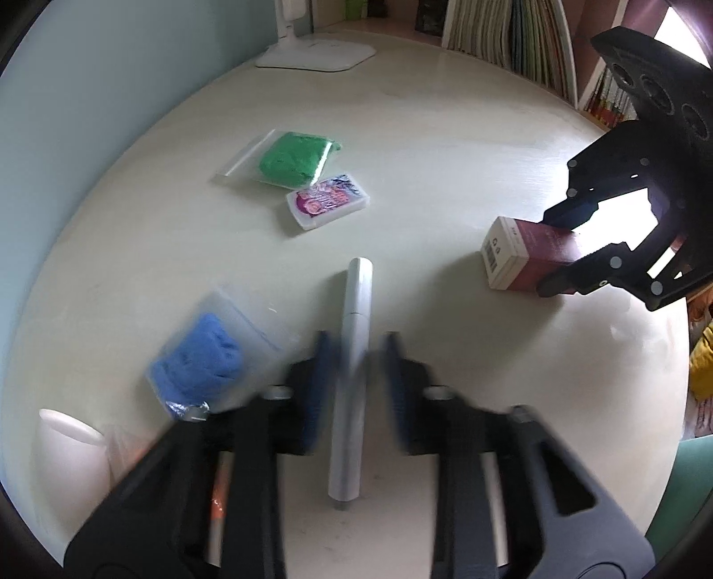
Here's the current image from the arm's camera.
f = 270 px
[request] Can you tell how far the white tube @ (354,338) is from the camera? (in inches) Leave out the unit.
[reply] 4.7
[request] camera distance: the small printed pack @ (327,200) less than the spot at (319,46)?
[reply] yes
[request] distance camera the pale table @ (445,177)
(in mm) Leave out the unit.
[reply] 177
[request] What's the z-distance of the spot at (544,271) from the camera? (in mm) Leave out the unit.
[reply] 116
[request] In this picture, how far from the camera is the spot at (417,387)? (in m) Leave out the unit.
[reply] 0.075
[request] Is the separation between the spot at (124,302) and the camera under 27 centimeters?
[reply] yes
